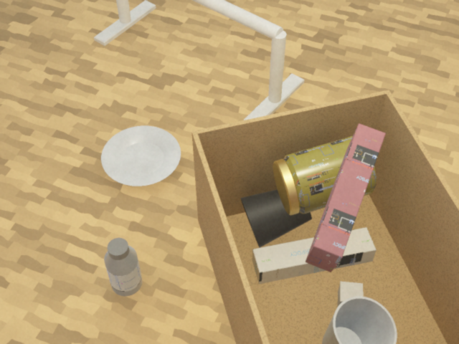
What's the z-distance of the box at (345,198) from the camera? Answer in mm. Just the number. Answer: 805
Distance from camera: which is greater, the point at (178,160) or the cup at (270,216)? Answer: point at (178,160)
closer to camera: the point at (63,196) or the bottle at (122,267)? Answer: bottle at (122,267)
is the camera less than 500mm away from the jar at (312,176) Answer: No.
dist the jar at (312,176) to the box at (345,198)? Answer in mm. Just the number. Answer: 111
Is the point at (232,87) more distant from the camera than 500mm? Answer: Yes.
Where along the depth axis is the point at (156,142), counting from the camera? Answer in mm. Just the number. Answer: 1193
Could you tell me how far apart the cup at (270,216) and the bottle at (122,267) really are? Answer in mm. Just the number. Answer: 229
